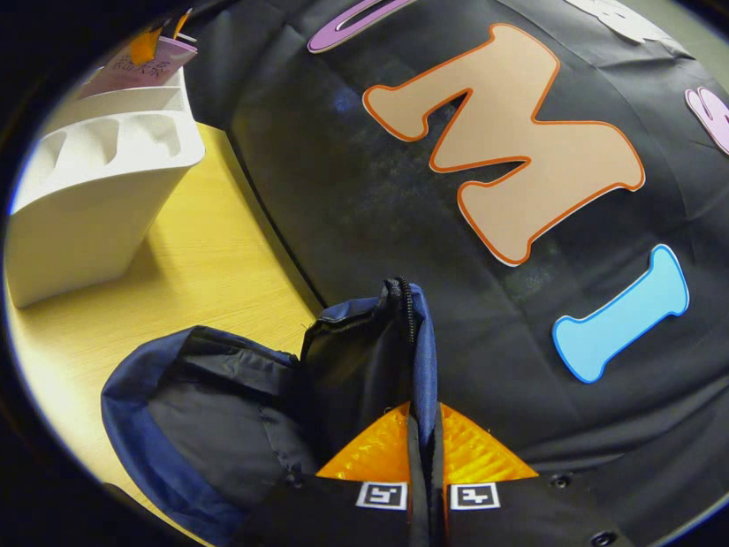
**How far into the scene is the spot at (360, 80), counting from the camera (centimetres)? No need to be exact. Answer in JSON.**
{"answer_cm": 39}

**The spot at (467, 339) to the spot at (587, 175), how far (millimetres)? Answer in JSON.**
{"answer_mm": 356}

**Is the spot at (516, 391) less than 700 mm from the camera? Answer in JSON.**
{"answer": true}

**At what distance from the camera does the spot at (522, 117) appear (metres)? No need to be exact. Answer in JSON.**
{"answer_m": 0.29}

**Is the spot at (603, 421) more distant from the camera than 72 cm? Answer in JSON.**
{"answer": false}

